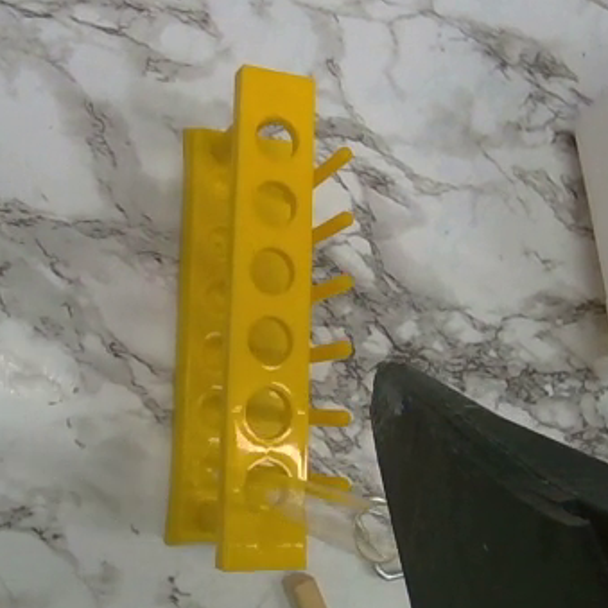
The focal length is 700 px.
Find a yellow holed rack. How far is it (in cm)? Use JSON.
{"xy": [243, 409], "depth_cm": 30.4}
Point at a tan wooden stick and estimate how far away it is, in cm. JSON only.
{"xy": [302, 589], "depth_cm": 37.7}
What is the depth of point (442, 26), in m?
0.49
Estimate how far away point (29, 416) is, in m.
0.37
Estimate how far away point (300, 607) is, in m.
0.38
